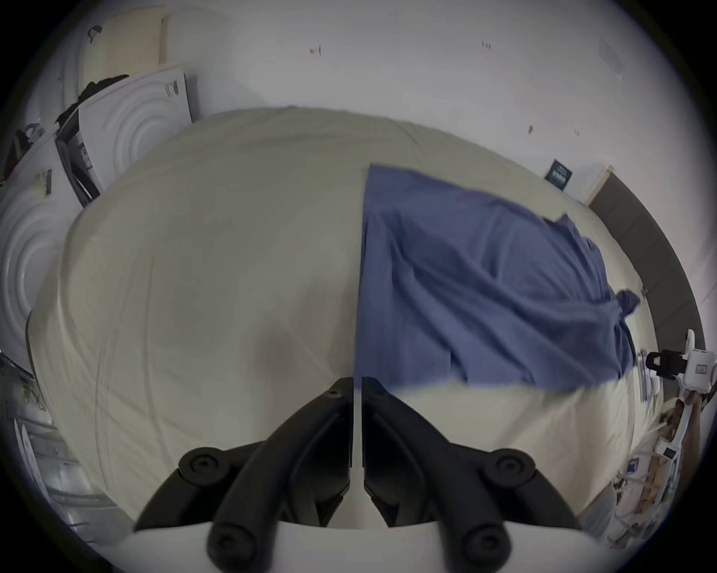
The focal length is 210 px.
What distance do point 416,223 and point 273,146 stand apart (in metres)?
0.271

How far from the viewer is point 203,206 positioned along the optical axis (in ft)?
0.649

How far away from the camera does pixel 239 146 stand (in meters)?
0.278

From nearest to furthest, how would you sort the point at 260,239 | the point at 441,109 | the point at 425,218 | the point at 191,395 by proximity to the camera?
1. the point at 191,395
2. the point at 260,239
3. the point at 425,218
4. the point at 441,109

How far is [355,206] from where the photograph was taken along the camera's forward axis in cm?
23.0

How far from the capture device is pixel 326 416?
0.069 metres

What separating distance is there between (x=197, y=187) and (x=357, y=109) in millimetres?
557

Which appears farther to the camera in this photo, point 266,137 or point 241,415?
point 266,137

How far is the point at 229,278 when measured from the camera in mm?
163

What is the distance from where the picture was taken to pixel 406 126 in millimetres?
451

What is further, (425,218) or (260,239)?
(425,218)

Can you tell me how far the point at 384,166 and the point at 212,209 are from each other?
243mm

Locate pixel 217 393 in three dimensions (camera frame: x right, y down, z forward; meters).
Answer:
(-0.101, 0.077, 0.119)

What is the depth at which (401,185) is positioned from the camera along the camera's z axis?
0.865ft

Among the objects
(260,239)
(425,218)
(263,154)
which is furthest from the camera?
(263,154)

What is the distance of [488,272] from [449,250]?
0.171ft

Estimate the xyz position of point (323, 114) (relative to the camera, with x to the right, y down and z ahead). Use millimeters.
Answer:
(-87, -430, 409)

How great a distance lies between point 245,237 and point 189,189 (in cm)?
15.1

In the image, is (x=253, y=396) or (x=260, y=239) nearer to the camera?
(x=253, y=396)

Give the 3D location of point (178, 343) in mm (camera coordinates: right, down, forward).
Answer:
(-145, 46, 127)

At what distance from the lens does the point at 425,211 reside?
0.772 ft

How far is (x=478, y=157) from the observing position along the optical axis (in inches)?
17.19

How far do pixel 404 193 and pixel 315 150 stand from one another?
0.542 feet
